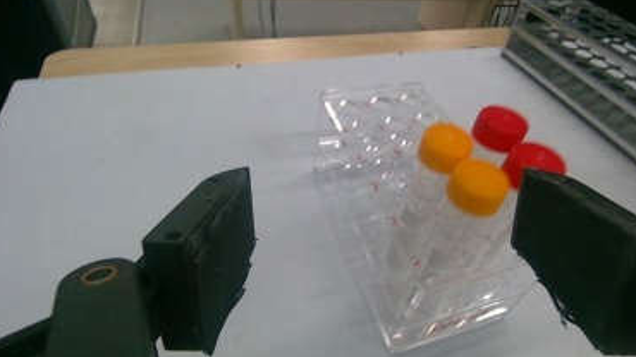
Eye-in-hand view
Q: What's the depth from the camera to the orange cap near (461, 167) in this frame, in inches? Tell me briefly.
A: Roughly 5.6 inches from the viewpoint.
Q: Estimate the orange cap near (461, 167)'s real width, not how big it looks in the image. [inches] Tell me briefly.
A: 0.8 inches
